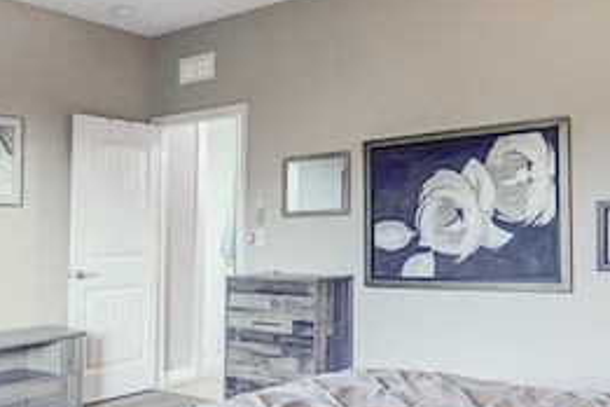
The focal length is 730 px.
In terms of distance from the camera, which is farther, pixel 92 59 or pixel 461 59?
pixel 92 59

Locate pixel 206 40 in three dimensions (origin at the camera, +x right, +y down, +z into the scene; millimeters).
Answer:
(-744, -1215, 5368)

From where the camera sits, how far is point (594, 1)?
12.8ft

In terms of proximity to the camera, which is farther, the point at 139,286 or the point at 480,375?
the point at 139,286

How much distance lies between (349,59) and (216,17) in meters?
1.16

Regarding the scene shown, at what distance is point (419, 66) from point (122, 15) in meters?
2.13

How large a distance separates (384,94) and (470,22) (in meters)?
0.64

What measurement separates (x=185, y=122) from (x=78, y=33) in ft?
3.43

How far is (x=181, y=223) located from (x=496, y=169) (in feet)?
9.03

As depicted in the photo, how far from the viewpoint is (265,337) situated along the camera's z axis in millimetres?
4470

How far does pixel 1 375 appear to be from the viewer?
4336mm

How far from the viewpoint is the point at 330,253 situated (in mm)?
4736

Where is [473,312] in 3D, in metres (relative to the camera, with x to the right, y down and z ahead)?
(0.88, 0.59, 4.21)

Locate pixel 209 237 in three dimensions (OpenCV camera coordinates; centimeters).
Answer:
(-90, 31, 667)

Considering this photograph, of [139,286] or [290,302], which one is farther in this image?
[139,286]

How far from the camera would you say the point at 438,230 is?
4.31m

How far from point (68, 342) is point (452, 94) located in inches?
109

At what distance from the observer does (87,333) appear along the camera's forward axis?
4884 mm

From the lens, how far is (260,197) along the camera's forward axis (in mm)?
5072

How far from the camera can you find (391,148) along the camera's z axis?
4.49 m

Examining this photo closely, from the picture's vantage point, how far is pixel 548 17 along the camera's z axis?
402 cm
